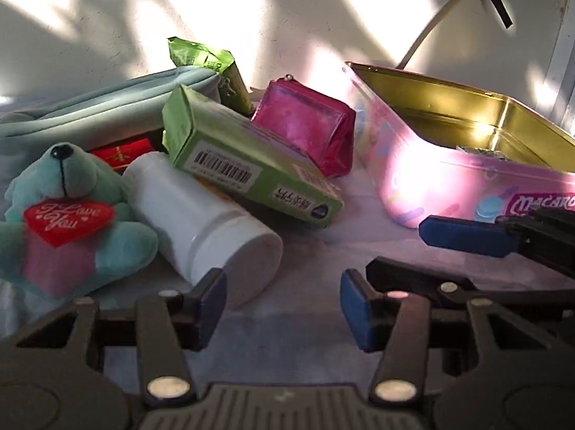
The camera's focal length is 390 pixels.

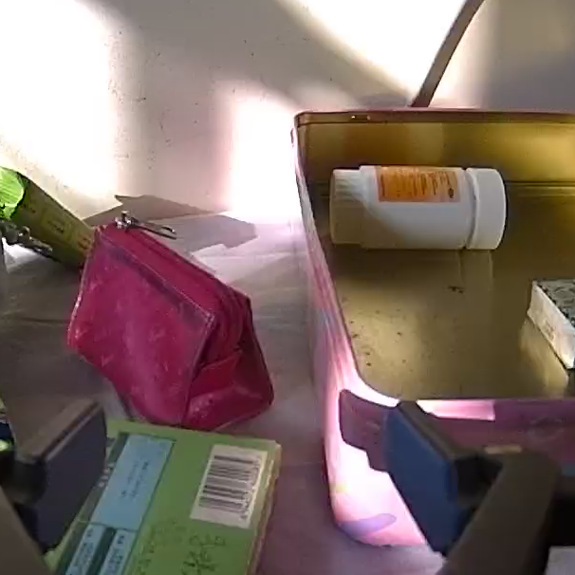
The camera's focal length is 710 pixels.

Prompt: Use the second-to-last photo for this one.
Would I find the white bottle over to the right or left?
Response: left

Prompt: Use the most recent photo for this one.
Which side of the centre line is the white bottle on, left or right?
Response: right

